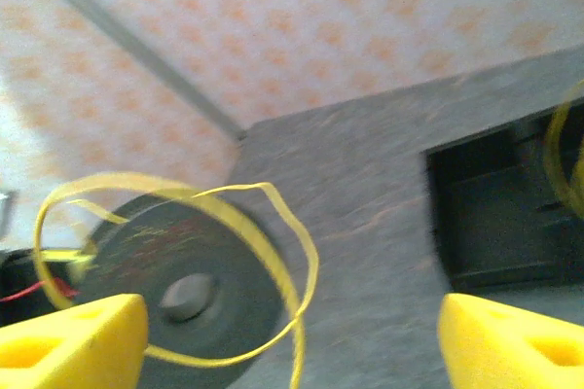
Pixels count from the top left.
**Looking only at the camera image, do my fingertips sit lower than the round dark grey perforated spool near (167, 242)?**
yes

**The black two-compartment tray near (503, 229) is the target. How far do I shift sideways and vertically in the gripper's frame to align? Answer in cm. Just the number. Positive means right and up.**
(25.5, -19.3)

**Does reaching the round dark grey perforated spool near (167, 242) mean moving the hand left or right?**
left

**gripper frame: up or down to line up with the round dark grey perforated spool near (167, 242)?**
down

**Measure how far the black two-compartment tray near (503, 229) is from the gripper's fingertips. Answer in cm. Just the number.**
44.5

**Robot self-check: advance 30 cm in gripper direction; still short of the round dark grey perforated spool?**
no

